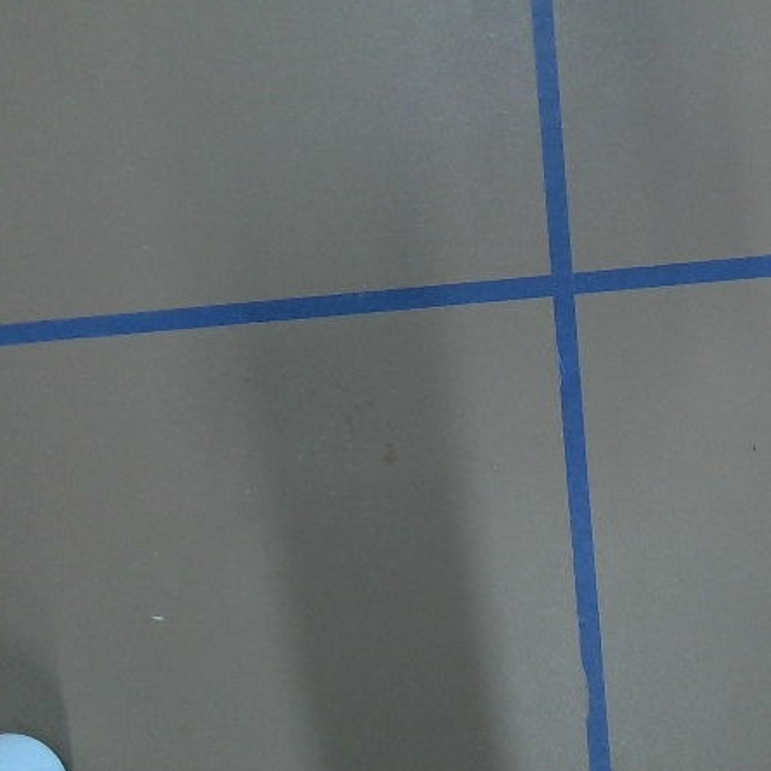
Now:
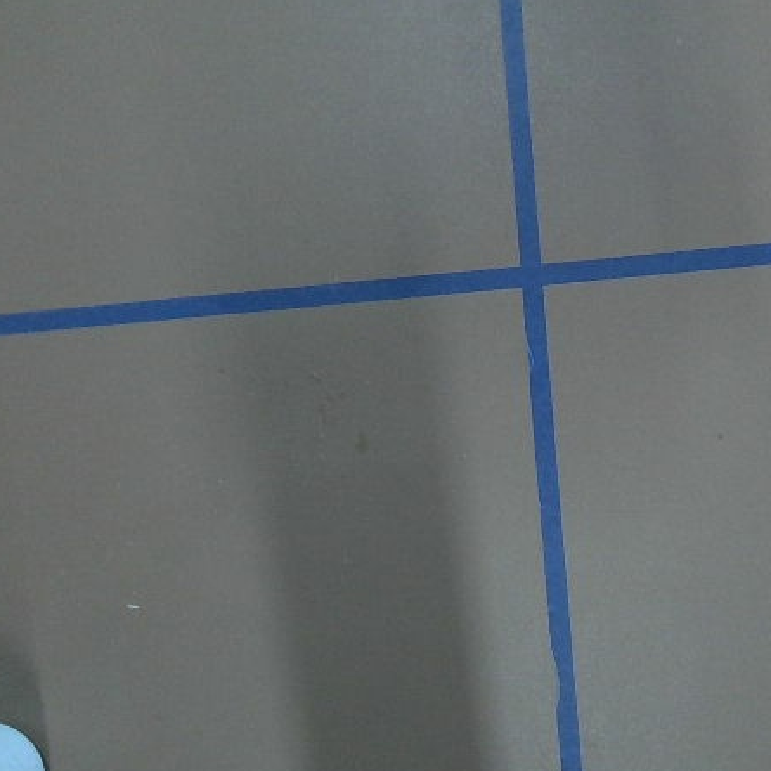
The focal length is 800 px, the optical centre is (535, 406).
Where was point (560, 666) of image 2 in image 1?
[590, 678]
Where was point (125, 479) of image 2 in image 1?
[149, 489]
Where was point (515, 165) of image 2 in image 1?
[546, 172]
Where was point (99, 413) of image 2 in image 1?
[122, 422]
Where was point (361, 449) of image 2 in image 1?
[388, 460]
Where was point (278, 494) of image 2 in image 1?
[304, 505]
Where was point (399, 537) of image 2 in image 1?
[427, 549]
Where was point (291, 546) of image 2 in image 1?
[318, 558]
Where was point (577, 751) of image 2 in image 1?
[607, 763]
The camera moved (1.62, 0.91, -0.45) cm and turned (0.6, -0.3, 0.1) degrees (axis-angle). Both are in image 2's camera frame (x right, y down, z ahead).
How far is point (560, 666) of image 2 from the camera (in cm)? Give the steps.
In image 1: (590, 678)
Lens distortion: small
Corrected for the turn = (590, 678) rotated by (-0.6, 0.3, -0.1) degrees = (595, 687)
Shift in x = 595 - 560 = 35 px
Pixels from centre = 595 - 535 = 60 px
Depth = (focal length · move right - pixels from centre · move ahead) / shift = (800 · 1.62 - 60 · (-0.45)) / 35 = (1296 - (-27)) / 35 = 1323 / 35 = 37.8 cm
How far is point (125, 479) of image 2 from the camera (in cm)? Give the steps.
In image 1: (149, 489)
Lens distortion: small
Corrected for the turn = (149, 489) rotated by (-0.6, 0.3, -0.1) degrees = (154, 498)
Shift in x = 154 - 125 = 29 px
Pixels from centre = 154 - 535 = -381 px
Depth = (focal length · move right - pixels from centre · move ahead) / shift = (800 · 1.62 - (-381) · (-0.45)) / 29 = (1296 - 171.45) / 29 = 1124.55 / 29 = 38.8 cm
